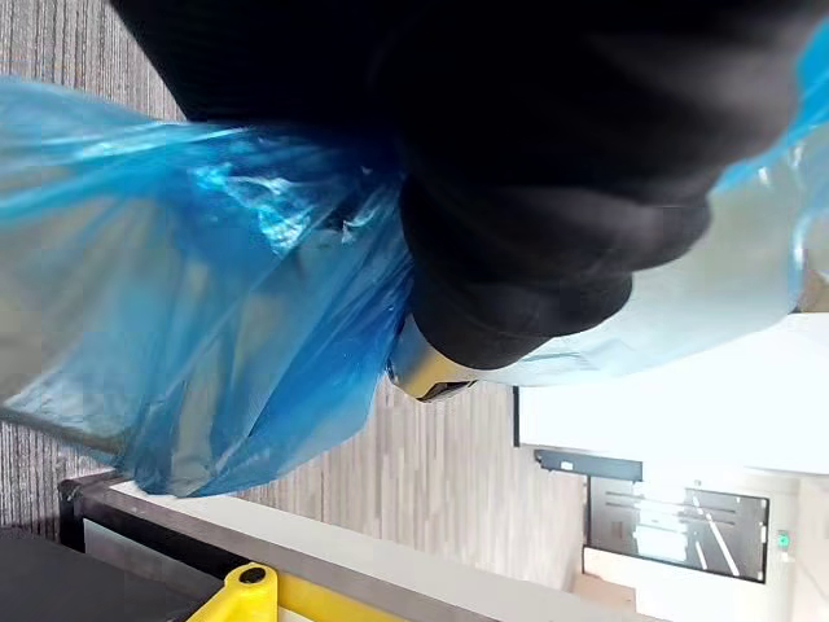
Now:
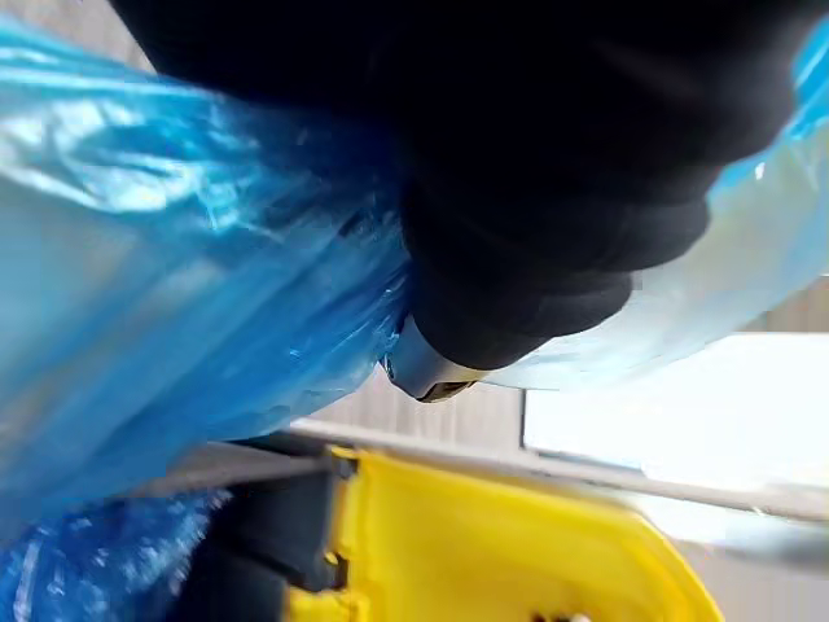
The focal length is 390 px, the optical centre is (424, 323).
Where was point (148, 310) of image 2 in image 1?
moved
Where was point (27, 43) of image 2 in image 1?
moved
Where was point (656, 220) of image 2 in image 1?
on the gripper
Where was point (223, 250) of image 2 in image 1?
moved
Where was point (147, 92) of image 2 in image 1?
moved
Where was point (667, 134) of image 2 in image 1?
on the gripper
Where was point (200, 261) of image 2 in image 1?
moved
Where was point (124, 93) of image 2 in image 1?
moved
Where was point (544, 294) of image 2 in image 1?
on the gripper
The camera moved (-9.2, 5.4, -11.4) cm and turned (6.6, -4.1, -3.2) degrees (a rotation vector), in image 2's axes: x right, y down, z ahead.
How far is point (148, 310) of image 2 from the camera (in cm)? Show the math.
In image 1: it moved, so can't triangulate
Depth ≈ 8.1 cm
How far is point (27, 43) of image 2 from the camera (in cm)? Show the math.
In image 1: it moved, so can't triangulate
Depth ≈ 6.5 cm
